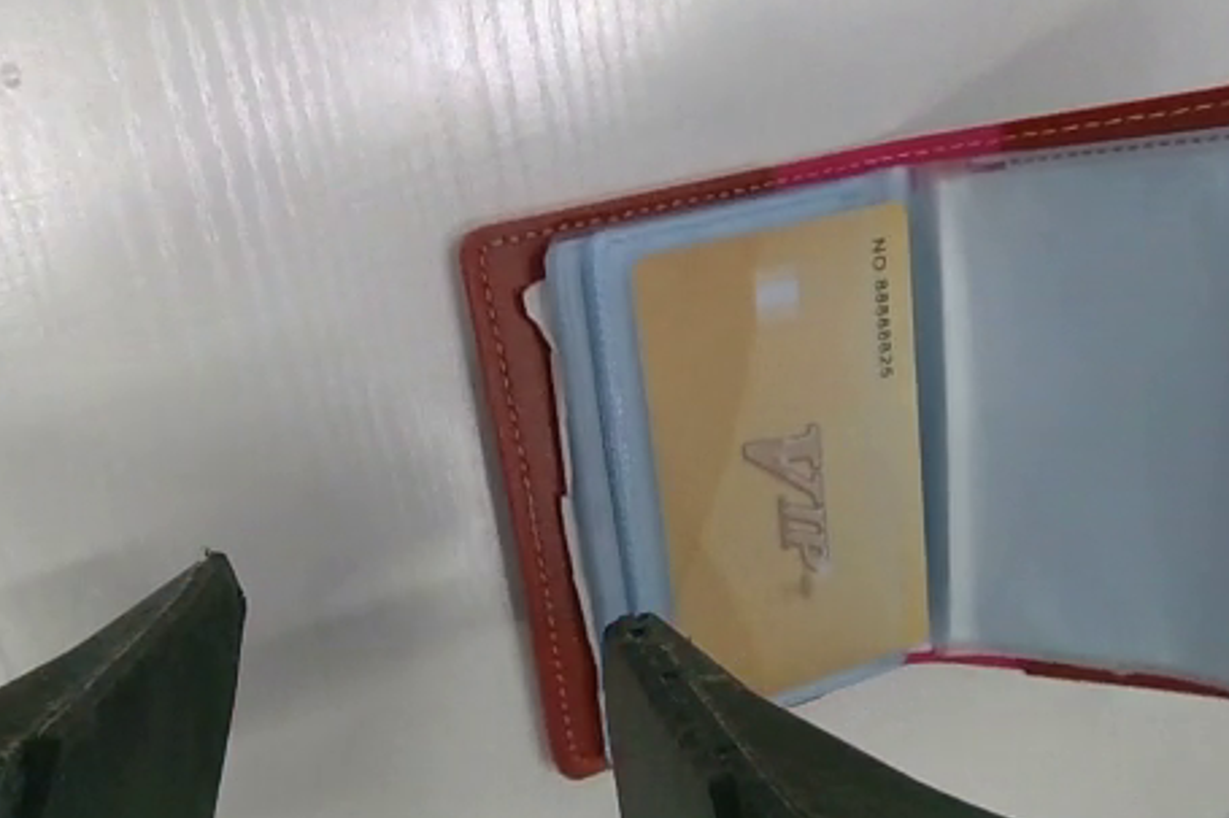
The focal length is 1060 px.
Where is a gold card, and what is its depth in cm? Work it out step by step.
Location: (773, 330)
Edge pixels: (767, 232), (822, 680)
Span in pixels = sqrt((822 - 767)^2 + (680 - 232)^2) = 451 px
Actual span ≈ 8.4 cm
Depth = focal length * actual span / span in pixels = 1060 * 8.4 / 451 = 19.7 cm
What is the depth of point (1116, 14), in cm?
19.6
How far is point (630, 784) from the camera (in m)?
0.128
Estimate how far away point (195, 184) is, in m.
0.163
